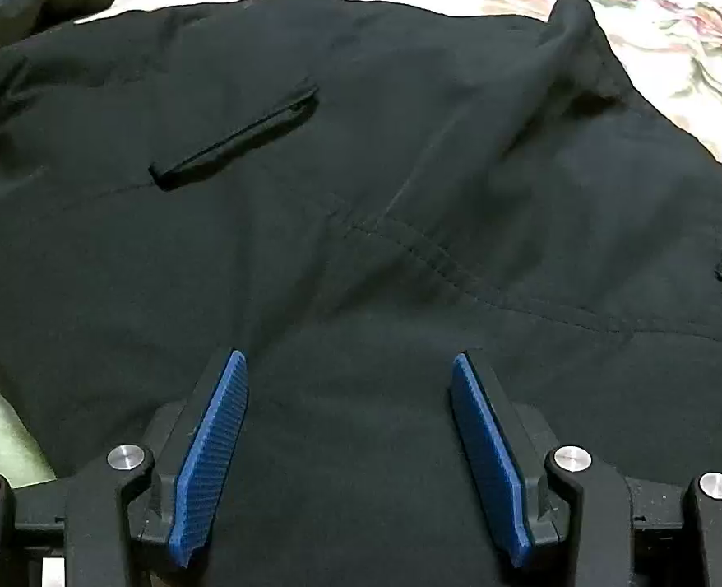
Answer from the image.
Pixel (189,92) or pixel (550,342): which one is nearer the camera?
[A] pixel (550,342)
[B] pixel (189,92)
-> A
Where along the depth axis is pixel (164,239), counting from the camera?
[A] 14.7 centimeters
[B] 102.0 centimeters
[C] 28.1 centimeters
[D] 53.5 centimeters
-> A
Find the depth of pixel (219,62).
[A] 21.0 centimeters
[B] 39.0 centimeters
-> A
What's the camera's distance to pixel (15,315)?
[A] 18.2 centimeters
[B] 12.2 centimeters
-> B
Does pixel (223,96) lie beyond 43 centimeters of the camera?
[A] No
[B] Yes
-> A
What depth would a depth sensor at the camera report for pixel (697,194)?
[A] 17.7 centimeters
[B] 8.9 centimeters
[C] 4.5 centimeters
[D] 2.3 centimeters
-> A
Work out how far pixel (164,239) is from pixel (219,62).
[A] 6.9 centimeters
[B] 10.6 centimeters
-> B
